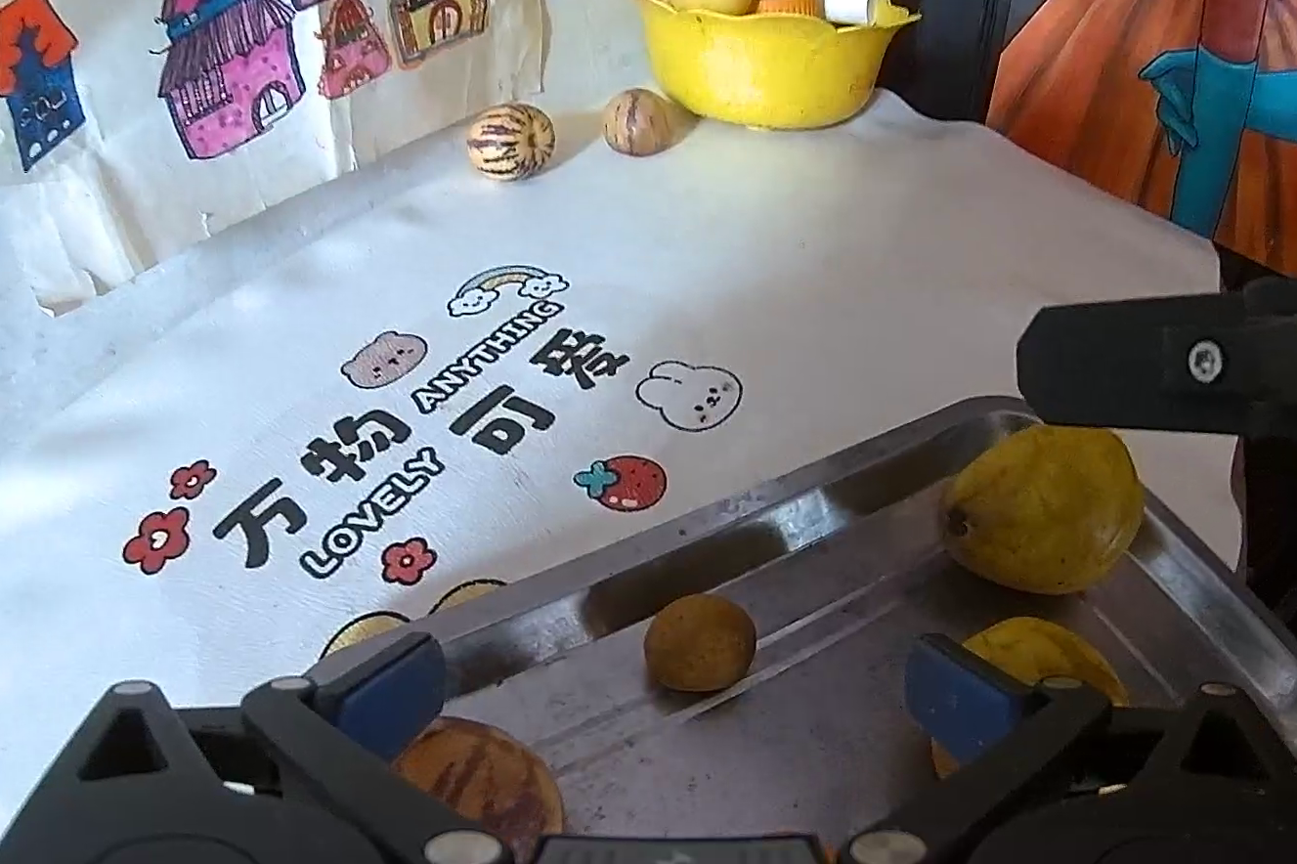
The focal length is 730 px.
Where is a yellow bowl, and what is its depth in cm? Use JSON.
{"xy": [779, 71], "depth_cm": 42.3}
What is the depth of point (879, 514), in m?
0.243
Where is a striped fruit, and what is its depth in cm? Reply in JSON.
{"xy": [508, 137], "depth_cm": 38.7}
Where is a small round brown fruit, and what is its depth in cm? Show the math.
Position in the image: (704, 635)
Edges: (644, 643), (756, 643)
Span in the image = 756 − 644 = 112 px
Actual span ≈ 3.0 cm
Distance = focal length × actual span ÷ span in the image = 730 × 3.0 ÷ 112 = 19.6 cm
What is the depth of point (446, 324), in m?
0.314
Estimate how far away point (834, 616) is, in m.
0.217
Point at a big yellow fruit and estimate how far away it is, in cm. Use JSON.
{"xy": [1040, 512], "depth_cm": 19.2}
